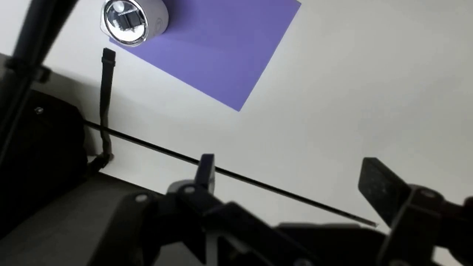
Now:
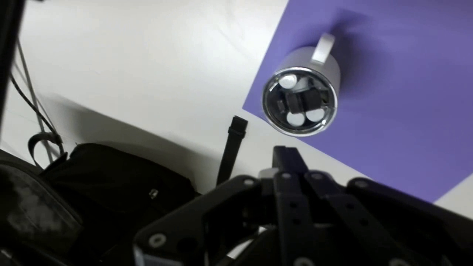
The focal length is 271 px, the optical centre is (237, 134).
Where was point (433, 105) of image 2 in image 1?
[226, 35]
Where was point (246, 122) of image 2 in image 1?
[114, 52]
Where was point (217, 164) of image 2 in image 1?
[98, 91]
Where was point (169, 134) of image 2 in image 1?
[55, 67]
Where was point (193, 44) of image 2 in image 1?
out of view
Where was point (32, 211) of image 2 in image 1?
out of view
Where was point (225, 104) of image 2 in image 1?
[96, 38]
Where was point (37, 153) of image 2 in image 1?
out of view
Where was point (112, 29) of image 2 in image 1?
out of view
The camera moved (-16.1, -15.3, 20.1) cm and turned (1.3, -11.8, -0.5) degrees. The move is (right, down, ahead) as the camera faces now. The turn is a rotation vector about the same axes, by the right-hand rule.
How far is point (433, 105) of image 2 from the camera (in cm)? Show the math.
Same point in image 1: (226, 35)
Lens distortion: small
Corrected for the turn = (226, 35) rotated by (-1.3, 11.8, 0.5) degrees = (283, 41)
Parallax in x = 283 - 433 = -150 px
Pixels from centre = 283 - 237 = 46 px
Depth = (focal length * move right - pixels from centre * move ahead) / parallax = (271 * (-16.1) - 46 * 20.1) / (-150) = (-4363.1 - 924.6) / (-150) = -5287.7 / (-150) = 35.3 cm
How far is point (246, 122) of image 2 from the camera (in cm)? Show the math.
Same point in image 1: (114, 52)
Lens distortion: small
Corrected for the turn = (114, 52) rotated by (-1.3, 11.8, 0.5) degrees = (178, 63)
Parallax in x = 178 - 246 = -68 px
Pixels from centre = 178 - 237 = -59 px
Depth = (focal length * move right - pixels from centre * move ahead) / parallax = (271 * (-16.1) - (-59) * 20.1) / (-68) = (-4363.1 - (-1185.9)) / (-68) = -3177.2 / (-68) = 46.7 cm
